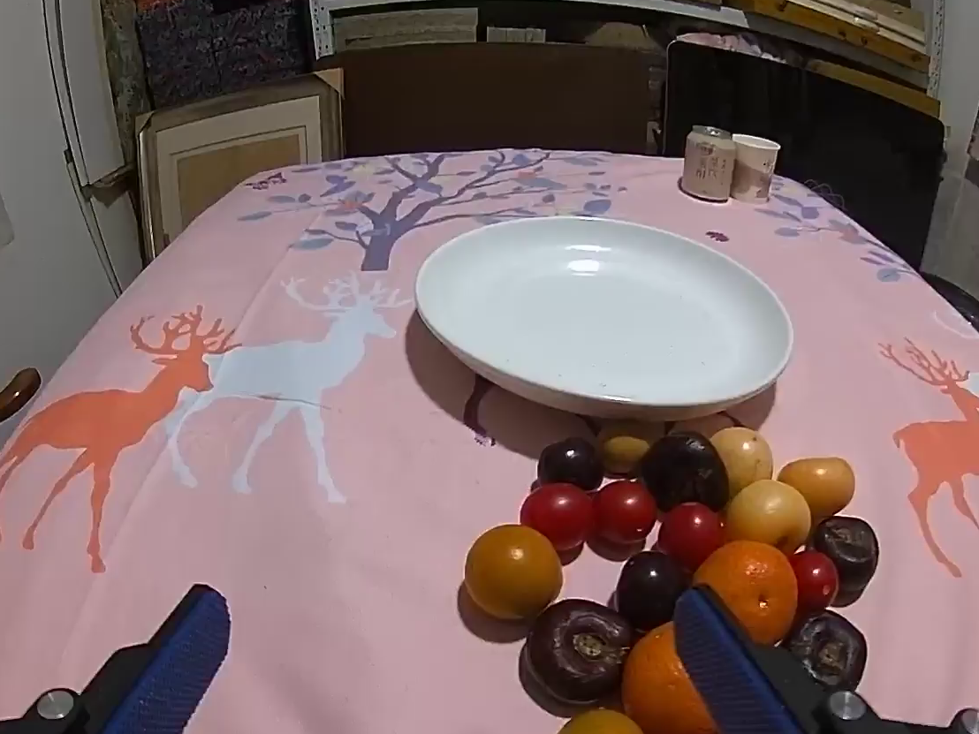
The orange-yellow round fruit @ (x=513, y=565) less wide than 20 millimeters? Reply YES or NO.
NO.
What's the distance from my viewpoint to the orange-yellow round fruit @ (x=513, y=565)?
Estimated at 200 millimeters.
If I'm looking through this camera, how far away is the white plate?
Roughly 369 millimeters.
